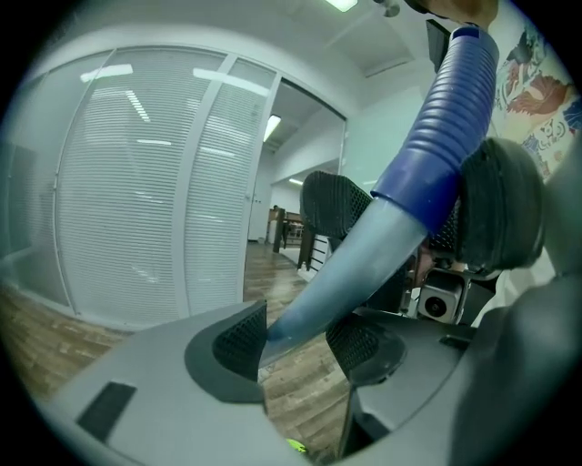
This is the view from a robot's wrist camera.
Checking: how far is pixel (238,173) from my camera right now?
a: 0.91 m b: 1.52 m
a

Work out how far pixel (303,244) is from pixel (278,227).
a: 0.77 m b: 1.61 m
b

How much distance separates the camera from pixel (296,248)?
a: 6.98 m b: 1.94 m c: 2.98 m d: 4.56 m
d

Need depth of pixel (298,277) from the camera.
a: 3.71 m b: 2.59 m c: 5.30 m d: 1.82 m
b

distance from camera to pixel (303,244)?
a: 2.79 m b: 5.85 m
a

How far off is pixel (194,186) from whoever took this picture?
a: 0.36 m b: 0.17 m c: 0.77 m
c

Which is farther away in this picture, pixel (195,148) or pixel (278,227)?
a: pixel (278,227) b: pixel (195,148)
a

